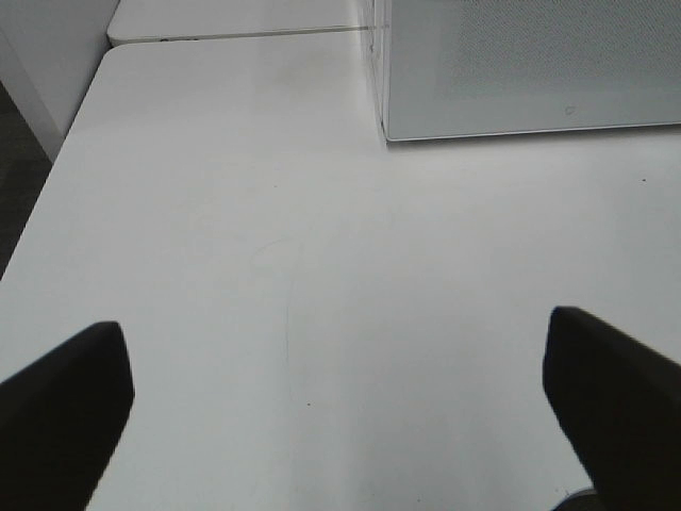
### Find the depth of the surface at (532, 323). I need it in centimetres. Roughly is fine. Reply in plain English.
Seen from the camera, the surface at (532, 323) lies at a depth of 41 centimetres.

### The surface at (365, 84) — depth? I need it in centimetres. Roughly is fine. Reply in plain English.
From where the picture was taken, the surface at (365, 84) is about 62 centimetres away.

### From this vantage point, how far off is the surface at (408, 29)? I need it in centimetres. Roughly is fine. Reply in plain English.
The estimated depth of the surface at (408, 29) from the camera is 43 centimetres.

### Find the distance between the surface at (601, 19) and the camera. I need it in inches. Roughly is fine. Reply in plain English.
Relative to the camera, the surface at (601, 19) sits at a depth of 17 inches.

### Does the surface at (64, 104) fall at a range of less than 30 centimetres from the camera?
No.

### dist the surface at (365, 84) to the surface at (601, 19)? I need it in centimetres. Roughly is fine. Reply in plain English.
The surface at (365, 84) and the surface at (601, 19) are 26 centimetres apart.

